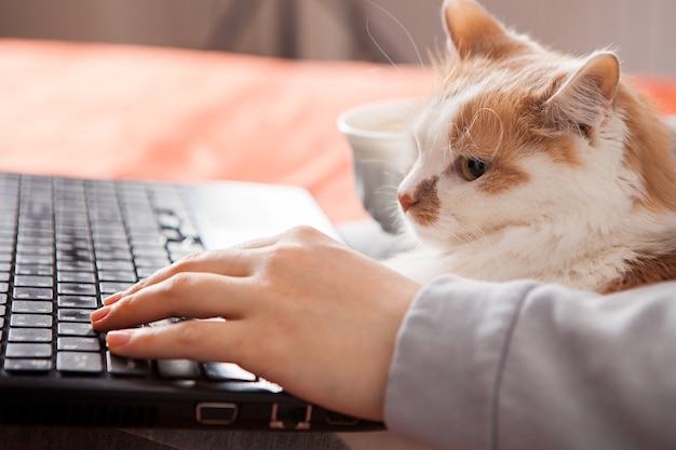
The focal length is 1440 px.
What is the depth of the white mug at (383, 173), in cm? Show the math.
Edge pixels: (400, 99), (387, 232)
Actual span ≈ 7.2 cm
Span in pixels = sqrt((400 - 387)^2 + (232 - 99)^2) = 134 px
Depth = focal length * actual span / span in pixels = 1440 * 7.2 / 134 = 77.4 cm
